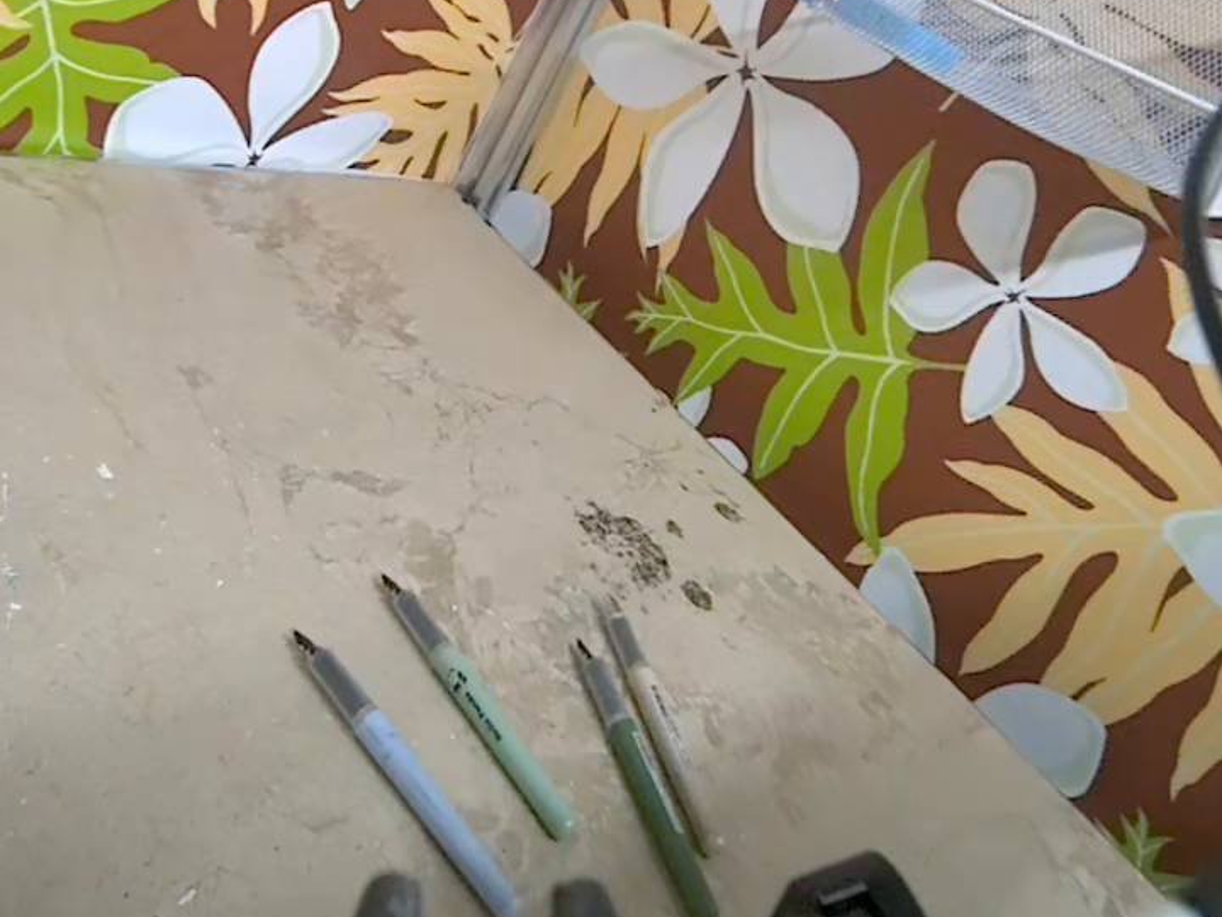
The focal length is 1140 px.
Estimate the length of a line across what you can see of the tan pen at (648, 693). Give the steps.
True size ≈ 11.2 cm
Endpoints: (612, 605), (714, 854)
Apparent size = sqrt((714 - 612)^2 + (854 - 605)^2) = 269 px
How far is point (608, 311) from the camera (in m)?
0.892
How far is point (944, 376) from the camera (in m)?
0.716
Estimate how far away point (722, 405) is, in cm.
82.7
